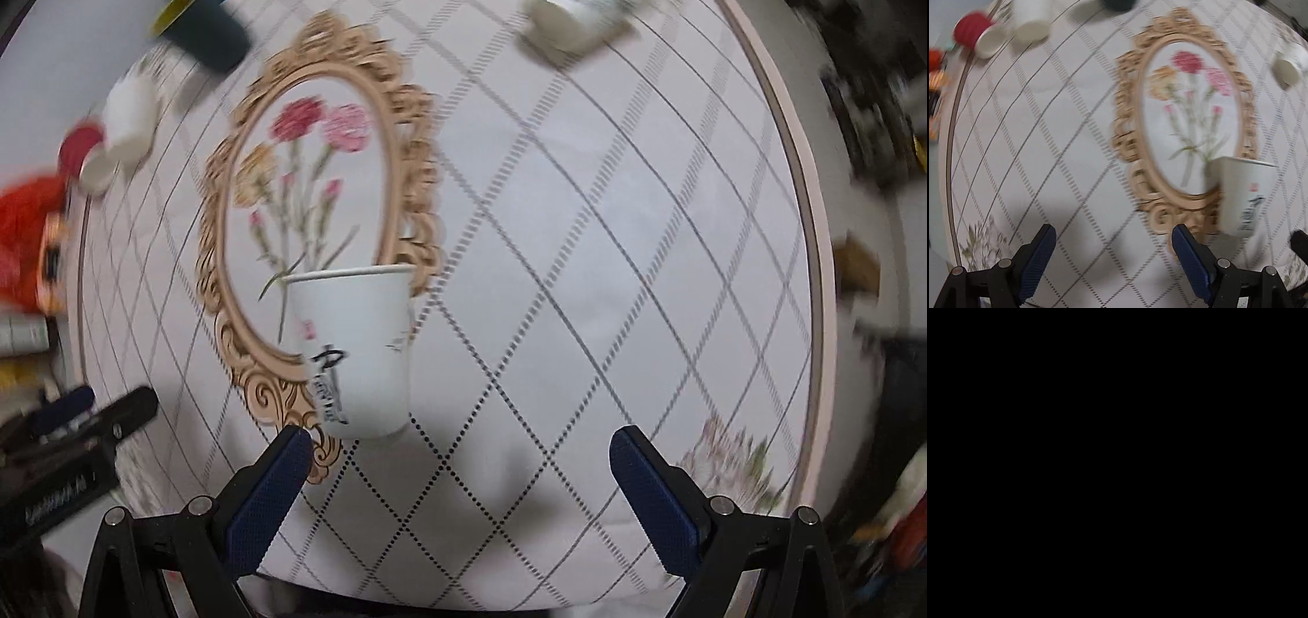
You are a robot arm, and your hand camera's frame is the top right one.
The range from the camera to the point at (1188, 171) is 25.7 cm.
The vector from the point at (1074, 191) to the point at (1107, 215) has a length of 5.7 cm.
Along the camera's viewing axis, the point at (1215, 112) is 26.9 cm out.
